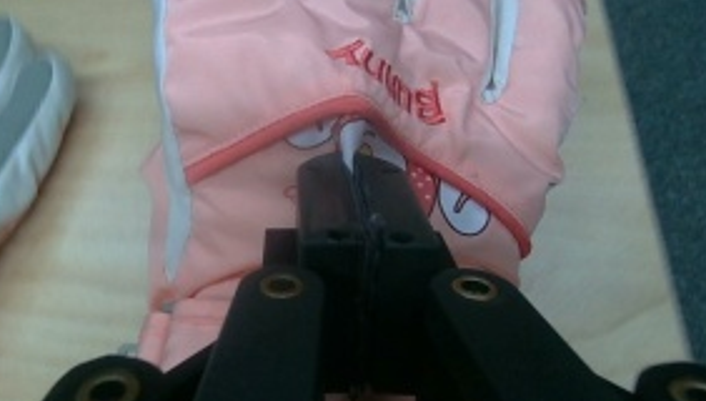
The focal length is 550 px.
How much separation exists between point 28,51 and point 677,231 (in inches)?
35.81

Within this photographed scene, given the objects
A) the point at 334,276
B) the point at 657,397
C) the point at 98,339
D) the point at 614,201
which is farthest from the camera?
the point at 614,201

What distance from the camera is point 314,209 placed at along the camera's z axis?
88 mm

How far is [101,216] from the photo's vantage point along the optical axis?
204 millimetres

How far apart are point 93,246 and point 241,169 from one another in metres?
0.112

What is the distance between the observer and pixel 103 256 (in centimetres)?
19.6

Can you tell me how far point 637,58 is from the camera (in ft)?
3.354

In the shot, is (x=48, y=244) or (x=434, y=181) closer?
(x=434, y=181)

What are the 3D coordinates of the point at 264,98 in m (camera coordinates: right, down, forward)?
(-0.019, -0.022, 0.115)

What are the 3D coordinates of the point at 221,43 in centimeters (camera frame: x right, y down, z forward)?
(-3.0, -3.5, 11.9)

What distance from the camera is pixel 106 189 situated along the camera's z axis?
0.209 meters

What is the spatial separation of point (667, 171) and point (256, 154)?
952mm

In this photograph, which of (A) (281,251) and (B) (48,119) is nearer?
(A) (281,251)

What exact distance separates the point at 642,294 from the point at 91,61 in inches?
9.51

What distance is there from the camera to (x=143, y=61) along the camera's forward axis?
240 mm

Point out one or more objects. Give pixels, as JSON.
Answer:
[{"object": "pink glove", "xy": [364, 41]}]

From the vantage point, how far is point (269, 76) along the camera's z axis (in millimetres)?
115

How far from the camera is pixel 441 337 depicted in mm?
70
